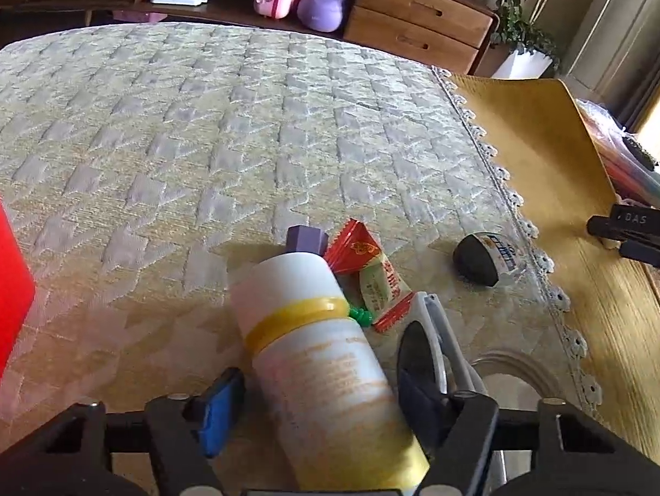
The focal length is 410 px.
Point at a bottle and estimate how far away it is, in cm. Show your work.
Pixel: (319, 351)
Endpoints: (268, 406), (374, 354)
Span in the image = sqrt((374 - 268)^2 + (406 - 354)^2) = 118 px
True span: about 4.0 cm
Distance = focal length * true span / span in the image = 410 * 4.0 / 118 = 13.9 cm
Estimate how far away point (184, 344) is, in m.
0.169
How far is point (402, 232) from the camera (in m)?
0.249
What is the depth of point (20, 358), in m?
0.142
